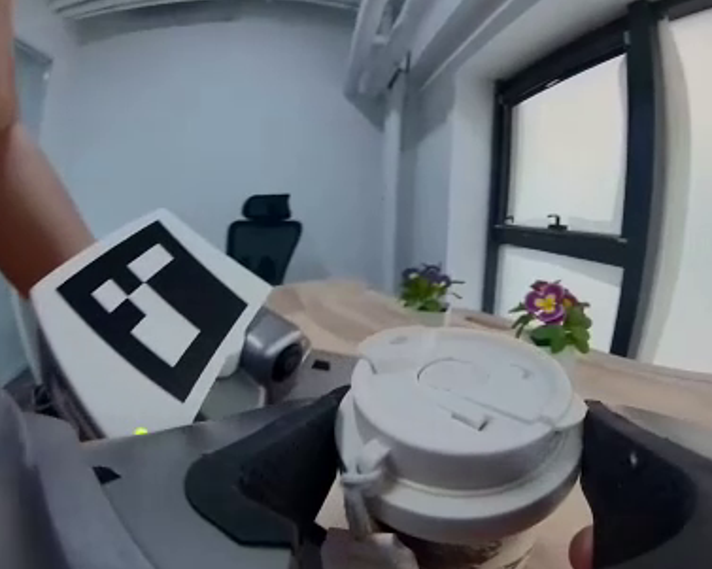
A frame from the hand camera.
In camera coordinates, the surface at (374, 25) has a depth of 1205 millimetres.
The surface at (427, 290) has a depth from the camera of 494 millimetres.
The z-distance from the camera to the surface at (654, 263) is 555 millimetres.
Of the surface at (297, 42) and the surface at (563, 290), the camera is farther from the surface at (297, 42).
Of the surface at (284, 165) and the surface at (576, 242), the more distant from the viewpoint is the surface at (284, 165).
